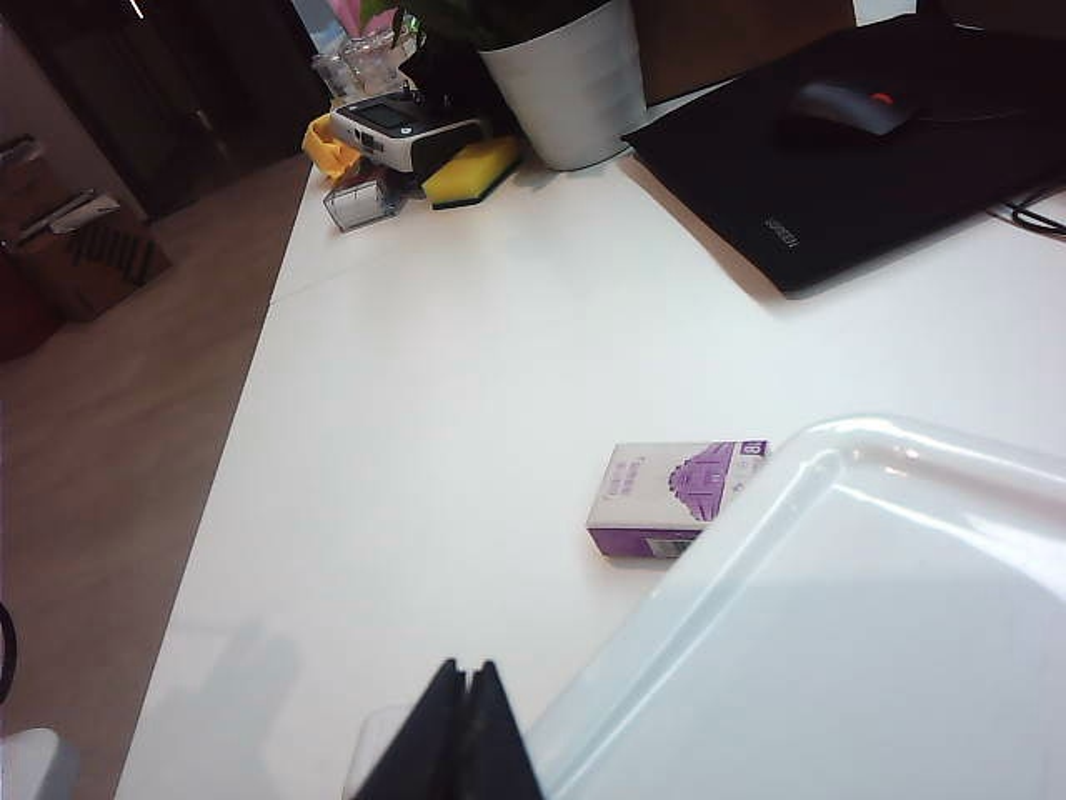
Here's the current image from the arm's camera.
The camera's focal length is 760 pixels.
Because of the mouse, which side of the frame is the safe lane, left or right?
left
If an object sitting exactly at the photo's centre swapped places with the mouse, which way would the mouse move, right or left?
left
